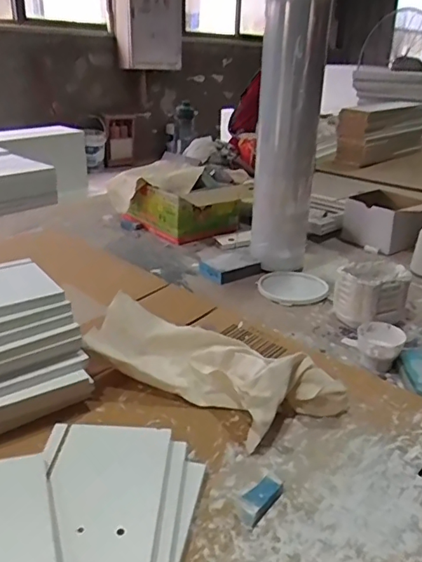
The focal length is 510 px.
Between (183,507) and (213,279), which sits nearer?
(183,507)

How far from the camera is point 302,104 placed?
33.02 inches

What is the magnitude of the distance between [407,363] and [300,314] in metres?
0.203

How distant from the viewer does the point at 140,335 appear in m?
0.702

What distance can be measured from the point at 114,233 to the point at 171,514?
79.8cm

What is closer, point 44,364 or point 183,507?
point 183,507

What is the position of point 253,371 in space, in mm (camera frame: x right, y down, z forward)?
(52, 109, 615)

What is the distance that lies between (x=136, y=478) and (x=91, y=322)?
324 millimetres

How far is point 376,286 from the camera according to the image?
775mm

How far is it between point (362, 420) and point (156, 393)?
24.9cm

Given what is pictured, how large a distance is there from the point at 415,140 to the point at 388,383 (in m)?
1.907

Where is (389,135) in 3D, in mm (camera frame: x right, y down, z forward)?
(728, -594, 2073)

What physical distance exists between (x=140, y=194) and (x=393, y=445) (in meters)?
0.804

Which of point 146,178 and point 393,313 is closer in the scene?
point 393,313

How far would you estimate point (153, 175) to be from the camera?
112.3 centimetres

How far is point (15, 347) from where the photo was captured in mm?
555

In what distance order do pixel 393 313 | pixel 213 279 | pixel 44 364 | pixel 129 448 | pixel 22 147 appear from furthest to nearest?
pixel 22 147, pixel 213 279, pixel 393 313, pixel 44 364, pixel 129 448

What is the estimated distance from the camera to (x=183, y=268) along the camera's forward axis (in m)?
1.005

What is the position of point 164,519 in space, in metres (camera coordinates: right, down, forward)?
(-0.039, 0.205, 0.437)

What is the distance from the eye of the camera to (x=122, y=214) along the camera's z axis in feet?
3.977

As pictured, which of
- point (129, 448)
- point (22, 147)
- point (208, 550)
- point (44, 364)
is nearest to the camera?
point (208, 550)

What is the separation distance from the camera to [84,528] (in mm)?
417

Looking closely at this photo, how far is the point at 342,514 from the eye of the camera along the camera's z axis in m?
0.475
